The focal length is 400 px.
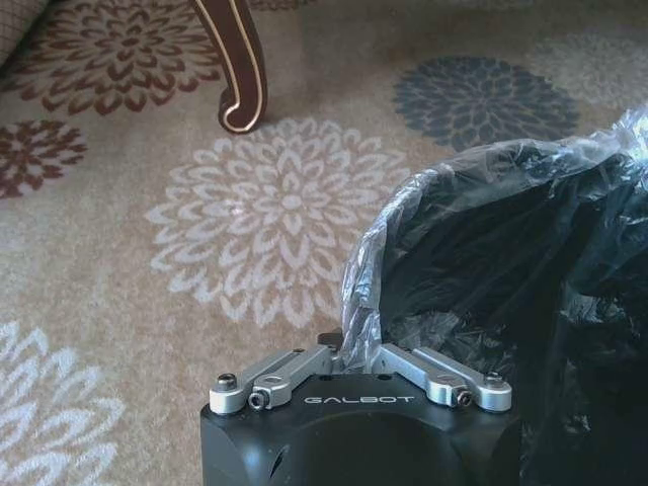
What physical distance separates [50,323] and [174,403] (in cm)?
21.1

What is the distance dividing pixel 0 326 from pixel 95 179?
10.86 inches

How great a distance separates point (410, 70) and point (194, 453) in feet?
2.788

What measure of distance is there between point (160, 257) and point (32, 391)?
0.219 metres

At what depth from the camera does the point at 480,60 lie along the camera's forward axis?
3.044ft

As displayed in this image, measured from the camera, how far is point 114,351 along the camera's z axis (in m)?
0.495

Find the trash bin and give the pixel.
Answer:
[505, 295]

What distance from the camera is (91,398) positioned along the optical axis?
460 mm

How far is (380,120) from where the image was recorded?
0.783m

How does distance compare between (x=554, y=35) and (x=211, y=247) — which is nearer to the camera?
(x=211, y=247)

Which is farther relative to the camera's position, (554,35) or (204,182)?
(554,35)

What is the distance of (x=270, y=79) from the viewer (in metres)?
0.872

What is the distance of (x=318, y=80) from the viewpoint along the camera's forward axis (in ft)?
2.855

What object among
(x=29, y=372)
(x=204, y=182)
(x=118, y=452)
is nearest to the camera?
(x=118, y=452)

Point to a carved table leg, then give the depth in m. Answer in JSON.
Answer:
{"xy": [238, 70], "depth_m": 0.661}

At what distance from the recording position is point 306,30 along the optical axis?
1009 millimetres

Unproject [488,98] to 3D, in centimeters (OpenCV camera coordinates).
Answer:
(34.1, -31.5, 83.1)

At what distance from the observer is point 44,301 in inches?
21.10

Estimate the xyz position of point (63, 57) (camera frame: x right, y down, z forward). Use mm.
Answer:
(-611, -447, 921)
